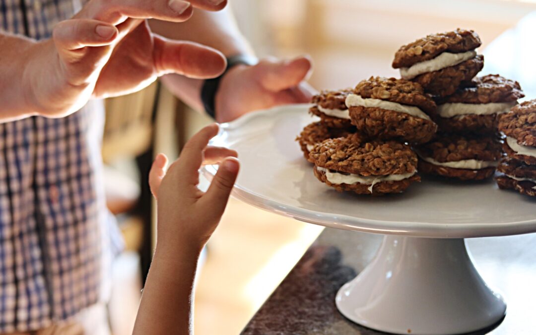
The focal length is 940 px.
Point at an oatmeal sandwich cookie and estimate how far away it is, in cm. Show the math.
Pixel: (365, 165)
Edges: (310, 160), (416, 170)
Size in the image = sqrt((416 - 310)^2 + (170 - 160)^2) = 106 px
Real size: about 7.3 cm
Depth = focal length * real size / size in the image = 940 * 7.3 / 106 = 64.7 cm
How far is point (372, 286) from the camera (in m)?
0.67
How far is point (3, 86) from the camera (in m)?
0.67
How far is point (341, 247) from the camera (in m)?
0.76
